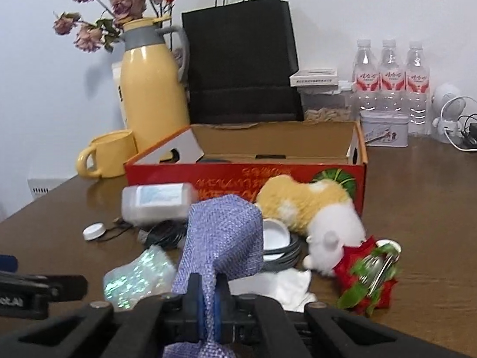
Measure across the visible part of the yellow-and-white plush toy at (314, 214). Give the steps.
True size ~ 6.9 cm
Edges: (294, 232), (345, 189)
Size in pixels = sqrt((345 - 294)**2 + (232 - 189)**2) = 67 px
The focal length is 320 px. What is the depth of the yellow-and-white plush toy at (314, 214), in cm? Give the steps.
Distance from the camera = focal length * true size / size in pixels = 320 * 6.9 / 67 = 33.0 cm
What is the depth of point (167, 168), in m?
0.427
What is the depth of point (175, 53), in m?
0.726
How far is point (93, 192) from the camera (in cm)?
58.9
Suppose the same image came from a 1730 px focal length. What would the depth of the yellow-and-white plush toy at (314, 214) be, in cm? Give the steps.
Distance from the camera = focal length * true size / size in pixels = 1730 * 6.9 / 67 = 178.2 cm
